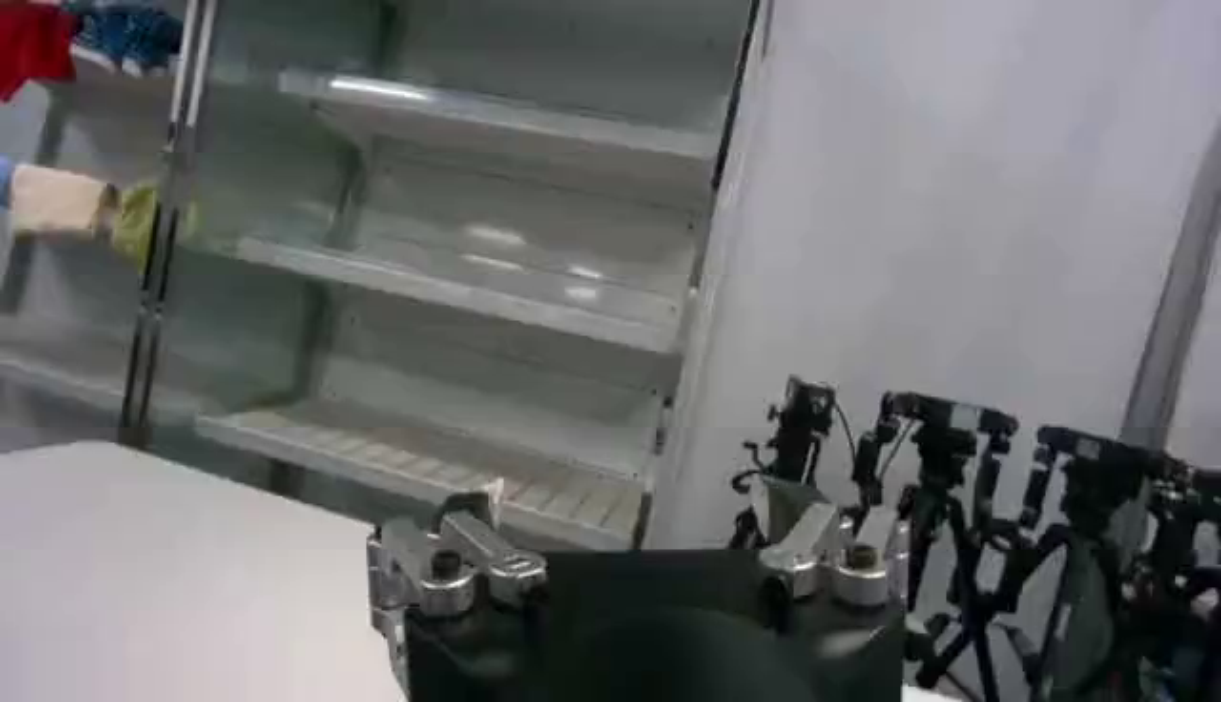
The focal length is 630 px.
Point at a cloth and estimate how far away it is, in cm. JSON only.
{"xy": [62, 201], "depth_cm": 129.2}
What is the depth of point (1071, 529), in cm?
113.8
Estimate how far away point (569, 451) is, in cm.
150.3
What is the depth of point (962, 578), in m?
1.199
